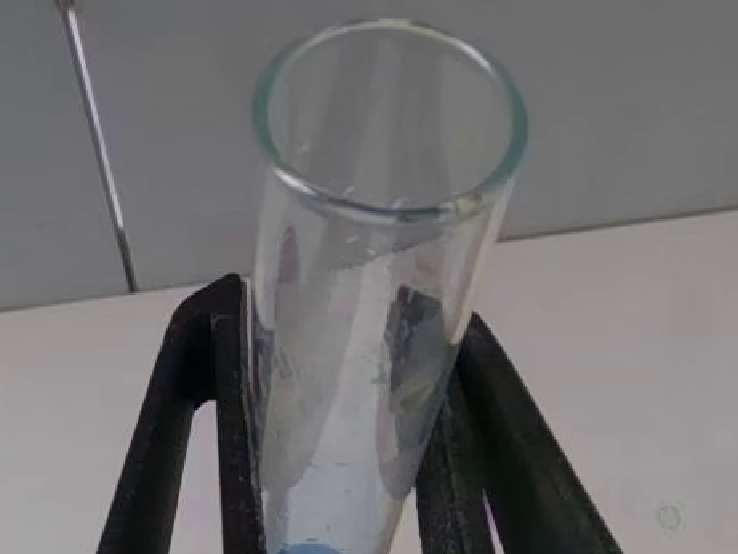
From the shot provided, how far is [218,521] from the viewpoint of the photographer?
1.261ft

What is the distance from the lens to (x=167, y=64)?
328mm

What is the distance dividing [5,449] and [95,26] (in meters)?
0.178

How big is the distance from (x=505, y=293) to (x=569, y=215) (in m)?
0.043

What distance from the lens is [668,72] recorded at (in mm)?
391

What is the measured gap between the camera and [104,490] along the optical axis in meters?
0.388

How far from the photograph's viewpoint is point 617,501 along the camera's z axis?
40.0 centimetres

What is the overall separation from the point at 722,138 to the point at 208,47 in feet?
0.713

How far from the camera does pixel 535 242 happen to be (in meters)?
0.467

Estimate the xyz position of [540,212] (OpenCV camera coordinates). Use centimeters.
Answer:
(7.0, -2.6, 44.9)

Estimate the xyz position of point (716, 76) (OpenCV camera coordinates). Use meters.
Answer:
(0.124, -0.072, 0.397)

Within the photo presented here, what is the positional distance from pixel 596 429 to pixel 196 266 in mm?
173

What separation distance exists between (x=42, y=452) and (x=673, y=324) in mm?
265

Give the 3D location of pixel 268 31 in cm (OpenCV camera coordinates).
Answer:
(-3.2, -7.6, 32.7)

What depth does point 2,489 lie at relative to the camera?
1.262 feet

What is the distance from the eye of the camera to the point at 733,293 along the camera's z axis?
459 mm

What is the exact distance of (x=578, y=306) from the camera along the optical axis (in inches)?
17.70
